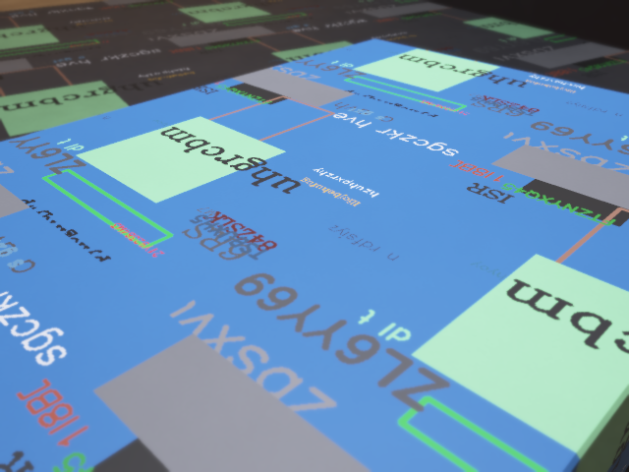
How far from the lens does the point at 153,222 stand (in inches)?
6.32

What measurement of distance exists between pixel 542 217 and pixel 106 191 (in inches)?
4.76

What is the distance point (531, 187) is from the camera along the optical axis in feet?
0.581

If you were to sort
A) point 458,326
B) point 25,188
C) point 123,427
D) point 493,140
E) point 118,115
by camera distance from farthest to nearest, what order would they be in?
point 118,115 → point 493,140 → point 25,188 → point 458,326 → point 123,427

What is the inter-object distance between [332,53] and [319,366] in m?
0.220

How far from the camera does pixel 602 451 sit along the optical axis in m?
0.113

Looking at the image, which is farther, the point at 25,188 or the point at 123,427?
the point at 25,188

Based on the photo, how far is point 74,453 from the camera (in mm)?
98

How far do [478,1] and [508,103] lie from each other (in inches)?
28.81

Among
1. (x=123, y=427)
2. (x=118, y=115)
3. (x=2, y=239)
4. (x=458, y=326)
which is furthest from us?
(x=118, y=115)

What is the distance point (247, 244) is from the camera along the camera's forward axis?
0.496ft

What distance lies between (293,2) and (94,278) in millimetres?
602

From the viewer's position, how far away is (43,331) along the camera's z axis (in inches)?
4.85

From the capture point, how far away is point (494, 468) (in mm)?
95

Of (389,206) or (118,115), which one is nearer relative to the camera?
(389,206)

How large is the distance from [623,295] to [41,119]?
34.1 centimetres

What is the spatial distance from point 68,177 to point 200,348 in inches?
3.63

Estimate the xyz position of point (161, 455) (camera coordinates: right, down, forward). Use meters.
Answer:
(-0.024, 0.035, 0.097)

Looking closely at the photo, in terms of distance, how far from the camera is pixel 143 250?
149 millimetres

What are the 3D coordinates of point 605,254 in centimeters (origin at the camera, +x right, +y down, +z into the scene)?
(7.0, 0.4, 14.7)

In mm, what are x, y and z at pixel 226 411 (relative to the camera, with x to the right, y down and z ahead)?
(-15, 30, 105)

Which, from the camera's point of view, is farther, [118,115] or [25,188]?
[118,115]

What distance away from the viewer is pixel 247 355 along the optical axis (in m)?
0.117
